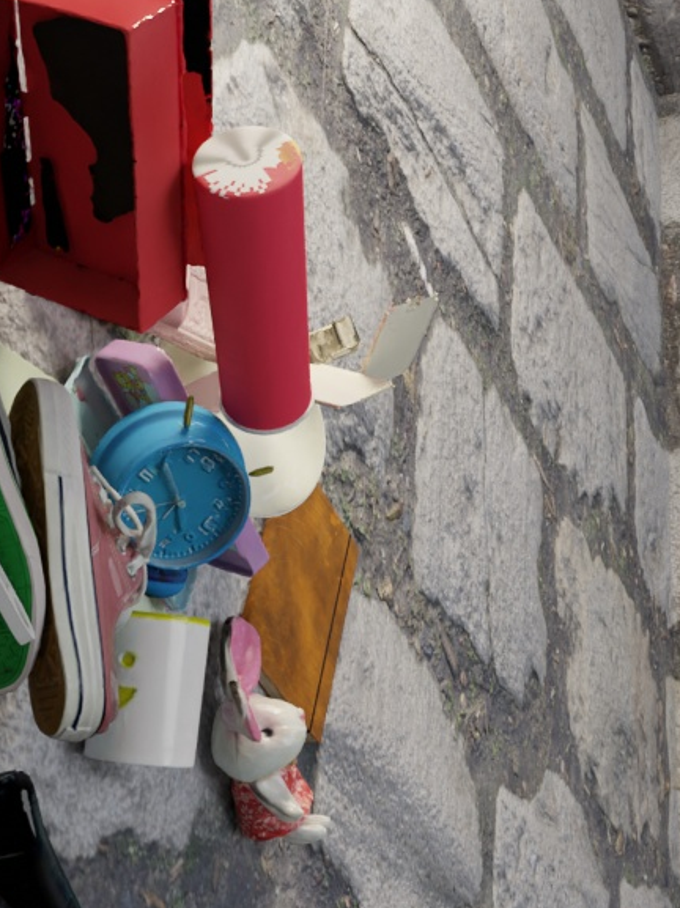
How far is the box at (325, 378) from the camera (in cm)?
112.6
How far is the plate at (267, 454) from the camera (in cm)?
121.3
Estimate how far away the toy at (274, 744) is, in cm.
119.3
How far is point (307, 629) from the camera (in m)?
1.368
